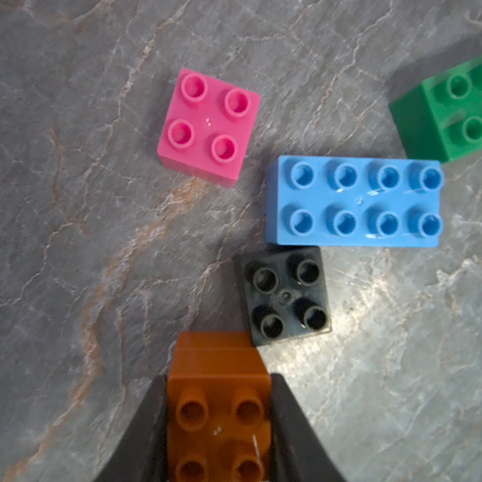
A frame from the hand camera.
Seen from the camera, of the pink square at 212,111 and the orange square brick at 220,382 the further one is the pink square.
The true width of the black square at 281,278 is 32 mm.
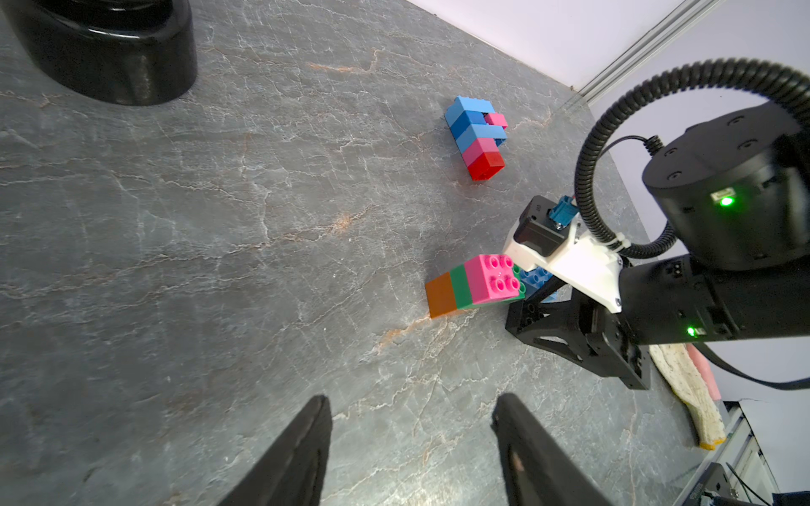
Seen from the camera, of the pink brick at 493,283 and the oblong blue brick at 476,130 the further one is the oblong blue brick.
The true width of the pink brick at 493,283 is 35 mm.
